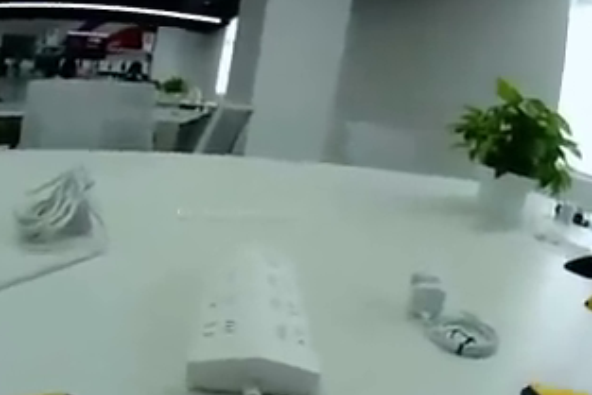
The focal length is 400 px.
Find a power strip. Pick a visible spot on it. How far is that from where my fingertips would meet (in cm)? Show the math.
Where the fingertips would meet: pixel (281, 368), depth ≈ 12.4 cm
Power strip: pixel (252, 326), depth ≈ 29.2 cm
Ahead = object depth - fingertip depth = 29.2 - 12.4 = 16.8 cm
Right of the fingertips ≈ -2.5 cm
Down from the fingertips ≈ 3.3 cm
Distance = sqrt(ahead^2 + right^2 + down^2) = sqrt(16.8^2 + (-2.5)^2 + 3.3^2) = 17.3 cm
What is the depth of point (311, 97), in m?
3.135
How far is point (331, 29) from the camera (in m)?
2.990
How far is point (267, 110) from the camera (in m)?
3.025
